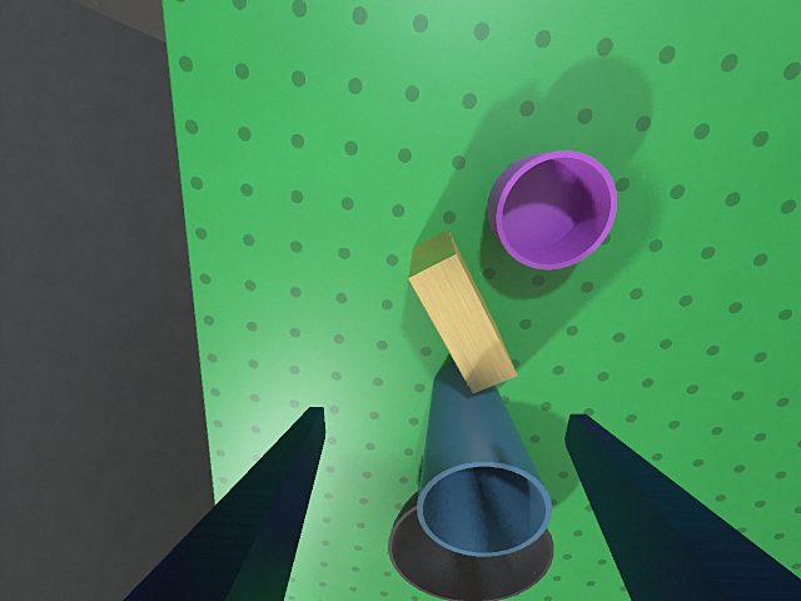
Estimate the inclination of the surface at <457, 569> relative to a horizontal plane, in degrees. about 58°
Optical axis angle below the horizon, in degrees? about 68°
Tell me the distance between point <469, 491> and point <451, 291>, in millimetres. about 134mm
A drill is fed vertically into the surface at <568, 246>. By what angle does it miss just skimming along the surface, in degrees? about 1°
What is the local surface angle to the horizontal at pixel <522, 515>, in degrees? about 85°
